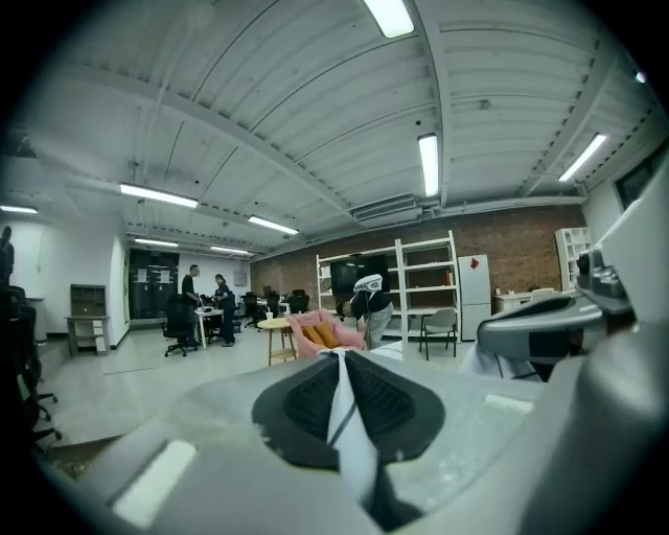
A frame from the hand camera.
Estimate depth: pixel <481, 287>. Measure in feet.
7.6 ft.
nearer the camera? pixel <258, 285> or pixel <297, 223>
Pixel <297, 223>.
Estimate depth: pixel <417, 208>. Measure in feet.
9.7 ft.
